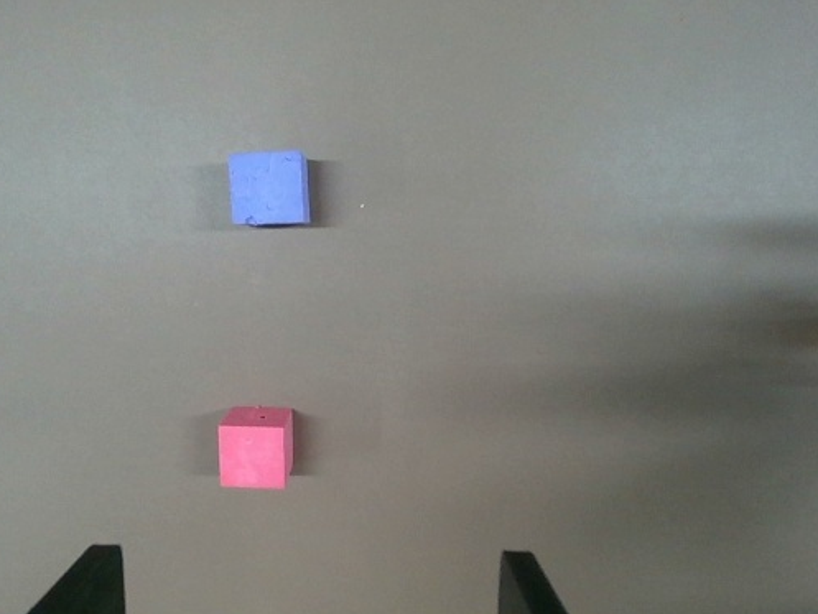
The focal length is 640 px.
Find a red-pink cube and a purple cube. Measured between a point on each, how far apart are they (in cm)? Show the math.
Red-pink cube: at (254, 433), depth: about 57.3 cm
Purple cube: at (269, 181), depth: about 53.7 cm
Offset across the image: about 21.8 cm
Depth offset = 57.3 - 53.7 = 3.6 cm
Total distance = sqrt(offset across the image^2 + depth offset^2) = sqrt(21.8^2 + 3.6^2) = 22.1 cm
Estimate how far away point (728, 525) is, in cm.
63.4
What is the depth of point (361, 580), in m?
0.658
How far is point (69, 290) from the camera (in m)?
0.616
